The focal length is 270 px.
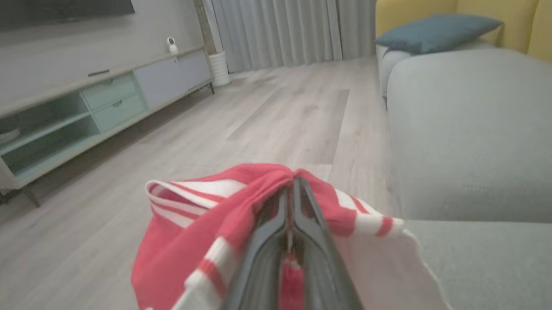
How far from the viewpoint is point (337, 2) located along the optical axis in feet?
10.584

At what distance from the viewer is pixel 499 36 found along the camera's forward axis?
1368 millimetres

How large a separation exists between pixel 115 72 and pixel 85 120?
0.397m

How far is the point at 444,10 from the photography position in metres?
2.179

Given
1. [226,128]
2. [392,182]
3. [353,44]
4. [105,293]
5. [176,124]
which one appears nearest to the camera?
[105,293]

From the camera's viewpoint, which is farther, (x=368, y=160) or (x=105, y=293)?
(x=368, y=160)

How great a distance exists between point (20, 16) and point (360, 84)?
240.9 centimetres

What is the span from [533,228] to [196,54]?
290.8 centimetres

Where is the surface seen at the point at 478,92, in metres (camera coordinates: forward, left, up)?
(0.727, -0.580, 0.180)

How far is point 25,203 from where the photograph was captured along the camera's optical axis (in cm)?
150.4

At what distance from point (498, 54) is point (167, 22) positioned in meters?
2.913

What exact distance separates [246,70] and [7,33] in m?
2.703

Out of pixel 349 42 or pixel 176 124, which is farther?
pixel 349 42

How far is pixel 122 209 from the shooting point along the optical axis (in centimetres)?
125.2

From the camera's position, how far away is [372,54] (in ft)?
11.052

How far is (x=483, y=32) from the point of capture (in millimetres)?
1328

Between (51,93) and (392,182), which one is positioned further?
(51,93)

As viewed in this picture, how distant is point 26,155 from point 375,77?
2.679m

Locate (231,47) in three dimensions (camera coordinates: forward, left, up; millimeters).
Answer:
(3875, 636, 1552)

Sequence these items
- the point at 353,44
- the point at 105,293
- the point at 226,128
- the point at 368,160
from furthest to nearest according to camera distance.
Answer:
the point at 353,44 → the point at 226,128 → the point at 368,160 → the point at 105,293

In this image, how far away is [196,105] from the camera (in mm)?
2703

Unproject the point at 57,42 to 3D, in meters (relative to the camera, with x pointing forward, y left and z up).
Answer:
(1.874, 1.521, 0.785)

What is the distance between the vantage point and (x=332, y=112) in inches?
72.95
